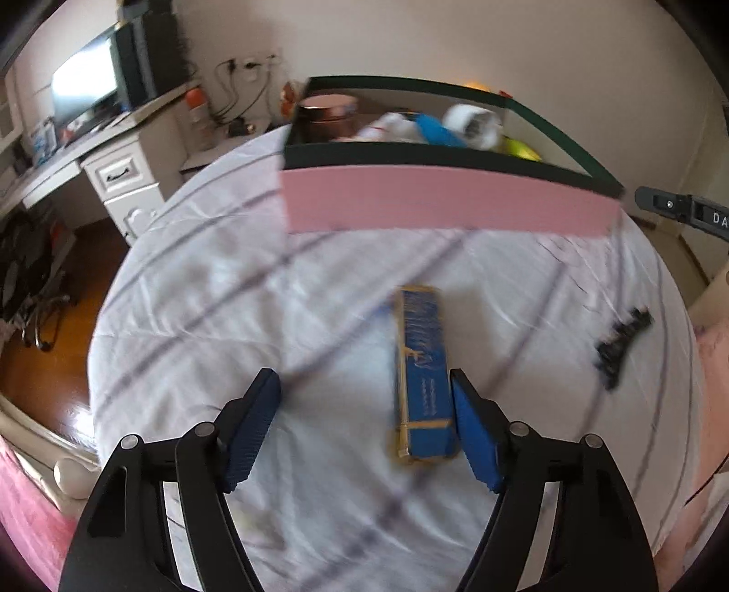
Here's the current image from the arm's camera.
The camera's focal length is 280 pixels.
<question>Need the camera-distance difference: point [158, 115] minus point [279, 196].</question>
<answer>40.1 cm</answer>
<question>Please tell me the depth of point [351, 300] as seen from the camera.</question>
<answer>14.0 cm</answer>
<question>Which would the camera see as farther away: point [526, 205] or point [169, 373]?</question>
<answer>Point [526, 205]</answer>
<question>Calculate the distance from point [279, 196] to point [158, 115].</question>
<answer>89.0 cm</answer>
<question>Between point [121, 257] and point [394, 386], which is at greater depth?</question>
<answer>Point [121, 257]</answer>
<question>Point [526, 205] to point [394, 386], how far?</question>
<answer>15.2 cm</answer>
